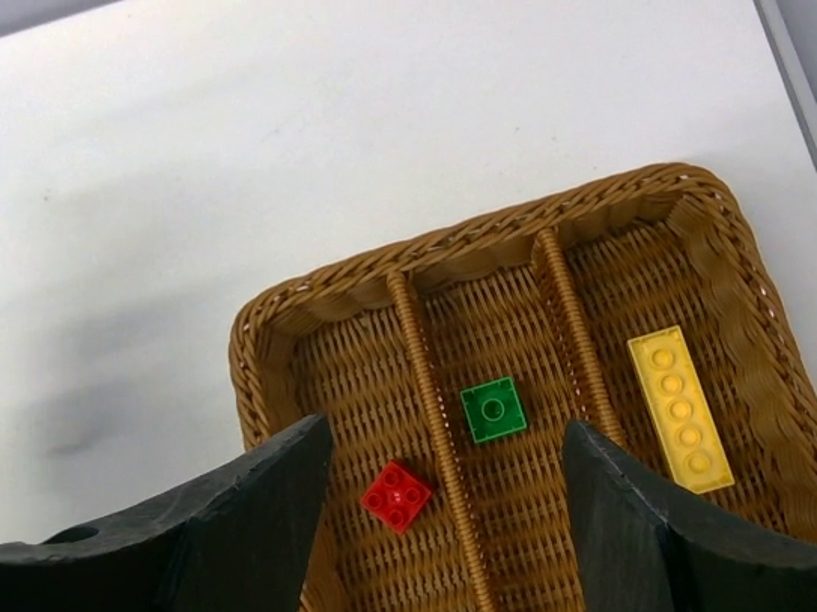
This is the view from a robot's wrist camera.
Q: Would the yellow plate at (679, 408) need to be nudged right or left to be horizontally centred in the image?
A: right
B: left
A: B
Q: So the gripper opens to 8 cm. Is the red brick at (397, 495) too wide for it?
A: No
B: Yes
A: A
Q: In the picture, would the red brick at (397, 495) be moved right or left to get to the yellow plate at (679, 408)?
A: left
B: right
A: B
